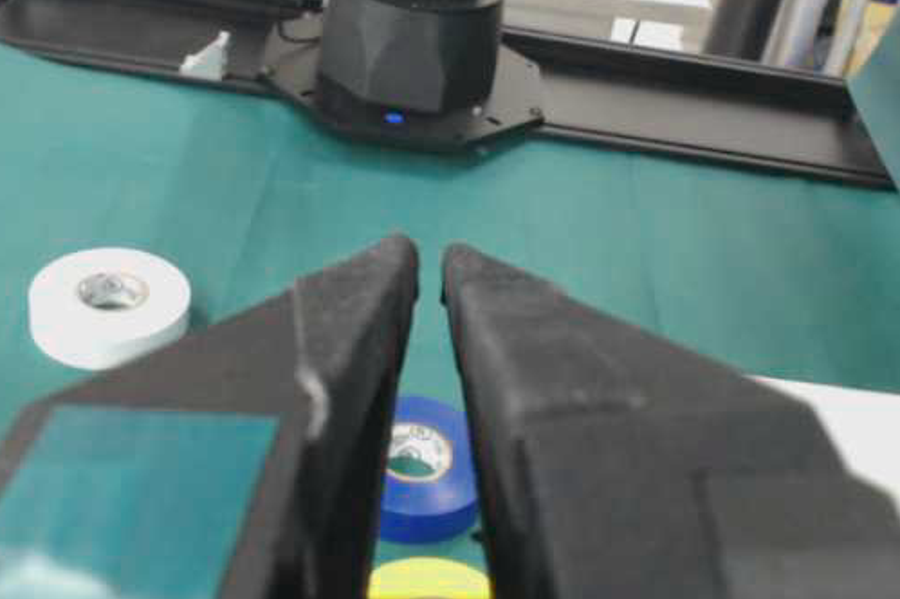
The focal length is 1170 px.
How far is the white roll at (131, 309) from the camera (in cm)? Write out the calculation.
Actual size ≈ 7.3 cm
Edges: (29, 309), (188, 309)
Size in pixels = 188 - 29 = 159 px
Distance = focal length · actual size / size in pixels = 1170 · 7.3 / 159 = 53.7 cm
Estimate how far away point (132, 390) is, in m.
0.092
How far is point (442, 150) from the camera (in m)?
0.782
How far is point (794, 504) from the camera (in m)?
0.079
